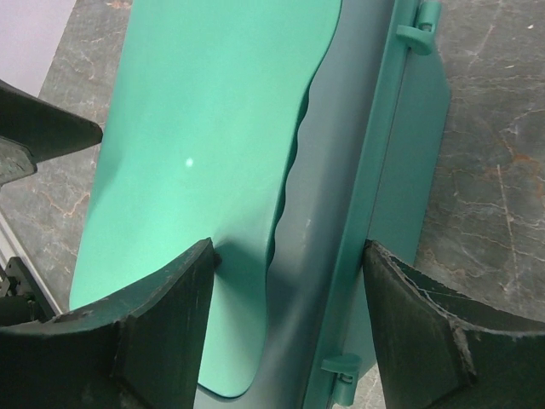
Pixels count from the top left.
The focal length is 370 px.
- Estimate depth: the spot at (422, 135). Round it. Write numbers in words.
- Eighteen centimetres.
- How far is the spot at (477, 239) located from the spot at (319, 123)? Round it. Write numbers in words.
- Sixteen centimetres.
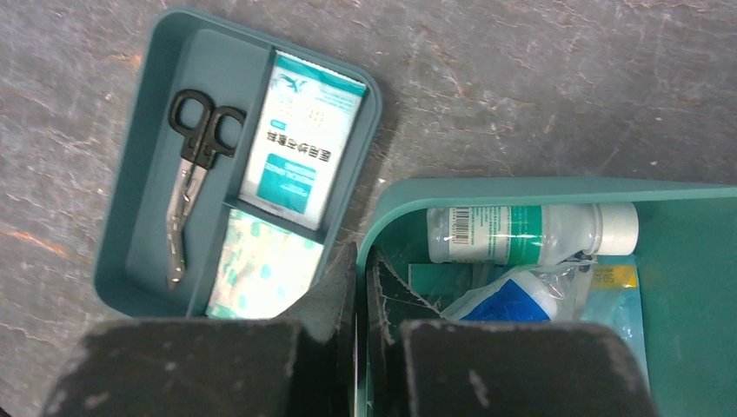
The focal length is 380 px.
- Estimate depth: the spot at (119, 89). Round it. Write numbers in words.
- Twenty-seven centimetres.
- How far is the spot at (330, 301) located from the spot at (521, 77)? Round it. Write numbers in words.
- Twenty centimetres.
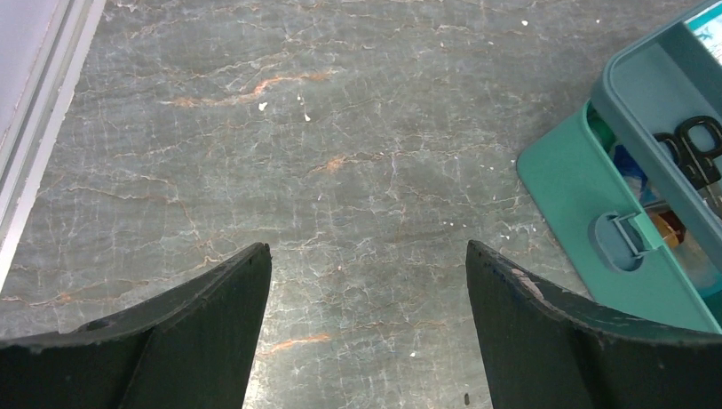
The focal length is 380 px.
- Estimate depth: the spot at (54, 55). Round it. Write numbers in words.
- Forty-one centimetres.
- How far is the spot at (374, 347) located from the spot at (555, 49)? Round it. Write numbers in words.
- Forty centimetres.
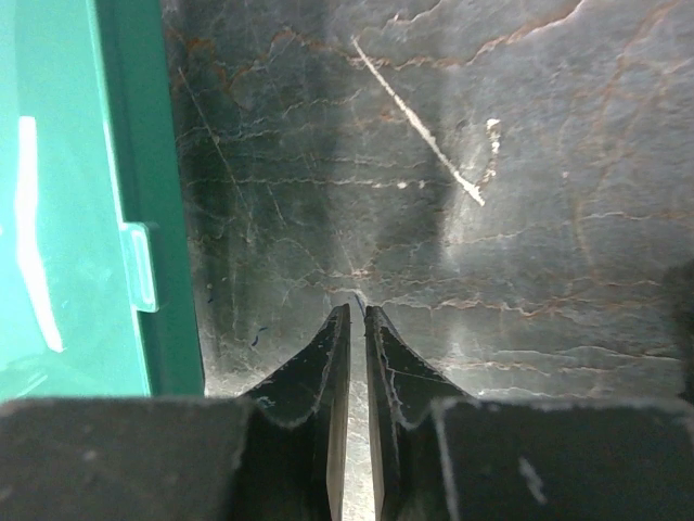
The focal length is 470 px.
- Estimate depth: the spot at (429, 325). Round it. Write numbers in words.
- Sixteen centimetres.
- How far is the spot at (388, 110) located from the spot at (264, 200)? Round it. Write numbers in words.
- Seven centimetres.
